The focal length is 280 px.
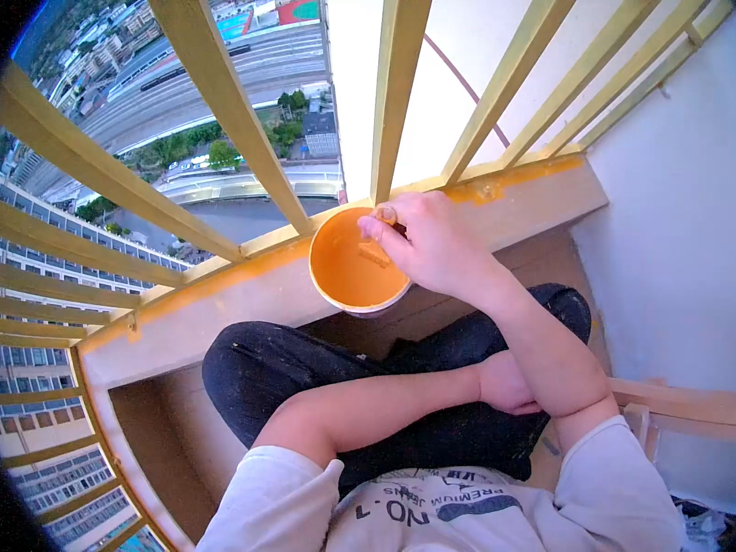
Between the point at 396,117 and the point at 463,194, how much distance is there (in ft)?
0.88

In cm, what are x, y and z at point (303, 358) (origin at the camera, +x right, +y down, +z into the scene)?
(-8.2, 10.4, 34.1)

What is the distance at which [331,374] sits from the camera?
0.35 m

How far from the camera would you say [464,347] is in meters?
0.45

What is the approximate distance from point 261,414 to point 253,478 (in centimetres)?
11.1

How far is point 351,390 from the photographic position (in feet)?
1.02

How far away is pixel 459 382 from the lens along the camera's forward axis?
35.3cm

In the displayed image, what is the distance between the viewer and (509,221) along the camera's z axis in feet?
1.45

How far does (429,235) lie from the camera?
22.4 cm

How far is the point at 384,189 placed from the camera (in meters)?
0.36

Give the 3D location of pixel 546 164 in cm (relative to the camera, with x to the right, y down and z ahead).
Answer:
(36.3, -22.8, 46.5)

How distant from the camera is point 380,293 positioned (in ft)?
1.22

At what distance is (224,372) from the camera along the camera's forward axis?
29.6cm

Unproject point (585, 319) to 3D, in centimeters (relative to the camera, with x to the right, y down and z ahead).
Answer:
(35.3, 7.5, 35.9)
